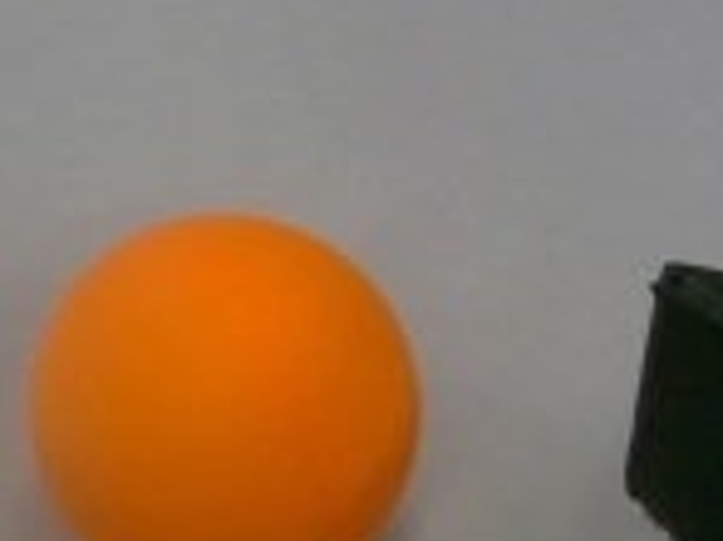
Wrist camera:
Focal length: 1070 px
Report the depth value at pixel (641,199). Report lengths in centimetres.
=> About 18.0 cm
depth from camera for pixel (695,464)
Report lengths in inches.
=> About 3.4 in
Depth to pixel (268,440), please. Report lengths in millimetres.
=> About 98 mm
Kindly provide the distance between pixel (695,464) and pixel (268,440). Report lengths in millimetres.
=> About 34 mm
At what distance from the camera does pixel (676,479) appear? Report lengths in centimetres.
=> About 8.9 cm
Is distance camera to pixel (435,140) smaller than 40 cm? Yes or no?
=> Yes
